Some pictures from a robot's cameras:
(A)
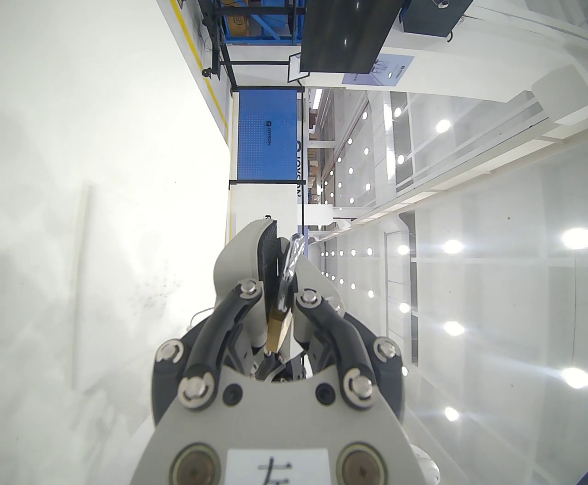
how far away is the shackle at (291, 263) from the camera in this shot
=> 0.11 m
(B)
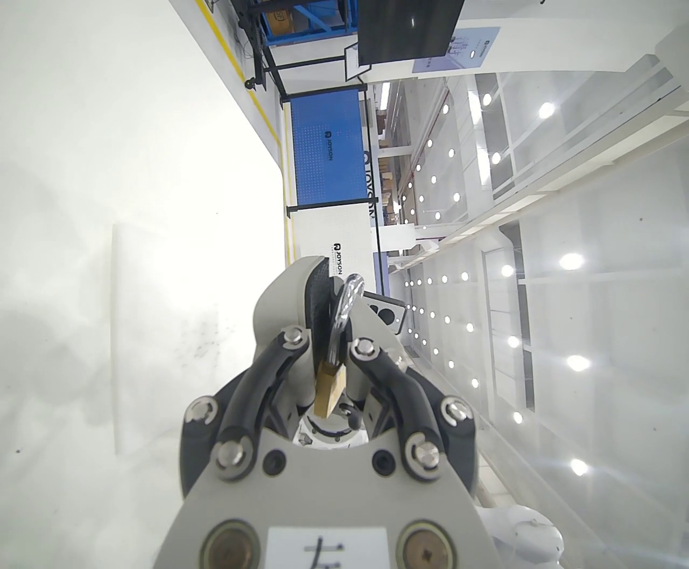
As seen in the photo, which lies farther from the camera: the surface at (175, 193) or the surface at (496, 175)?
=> the surface at (496, 175)
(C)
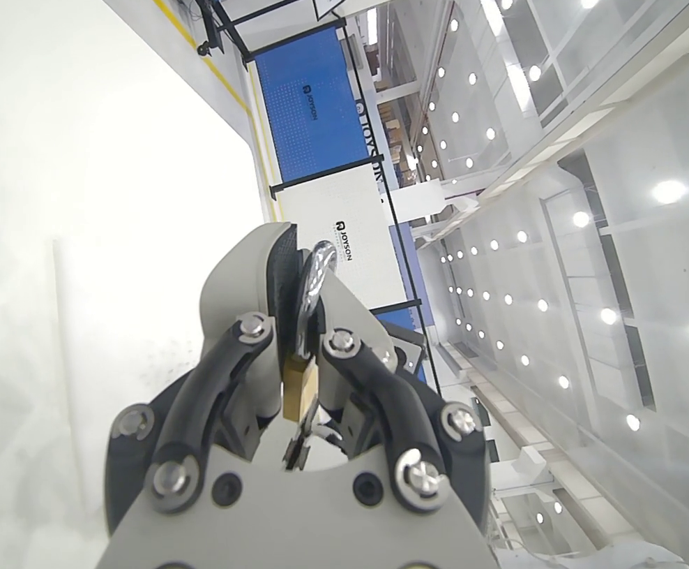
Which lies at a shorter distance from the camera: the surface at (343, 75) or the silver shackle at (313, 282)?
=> the silver shackle at (313, 282)
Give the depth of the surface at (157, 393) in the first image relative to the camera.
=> 0.06 m
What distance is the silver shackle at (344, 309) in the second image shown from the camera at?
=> 0.11 m
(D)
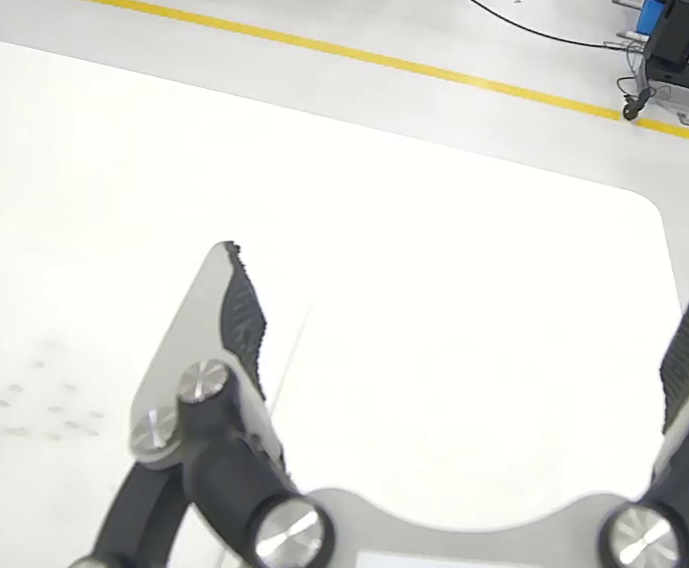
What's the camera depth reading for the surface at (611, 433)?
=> 0.30 m
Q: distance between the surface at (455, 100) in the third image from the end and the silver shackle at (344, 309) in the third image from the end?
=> 6.49 m
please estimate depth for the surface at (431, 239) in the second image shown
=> 5.90 m
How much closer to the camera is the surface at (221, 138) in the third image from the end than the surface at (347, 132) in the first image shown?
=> 5.59 m
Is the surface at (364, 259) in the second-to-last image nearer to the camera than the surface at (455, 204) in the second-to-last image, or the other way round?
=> the surface at (364, 259) in the second-to-last image
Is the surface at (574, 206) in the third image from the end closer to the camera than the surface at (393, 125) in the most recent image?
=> no
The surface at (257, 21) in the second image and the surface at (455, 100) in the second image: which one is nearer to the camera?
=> the surface at (257, 21) in the second image
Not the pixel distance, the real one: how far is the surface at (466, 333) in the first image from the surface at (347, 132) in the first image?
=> 5.40 m
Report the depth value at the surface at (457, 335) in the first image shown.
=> 3.88 m
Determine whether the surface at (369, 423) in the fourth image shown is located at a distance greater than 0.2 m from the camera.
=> yes
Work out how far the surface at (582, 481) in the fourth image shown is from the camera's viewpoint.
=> 0.28 m
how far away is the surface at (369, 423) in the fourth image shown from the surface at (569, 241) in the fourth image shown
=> 0.24 m
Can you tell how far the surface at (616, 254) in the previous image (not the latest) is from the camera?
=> 4.37 m
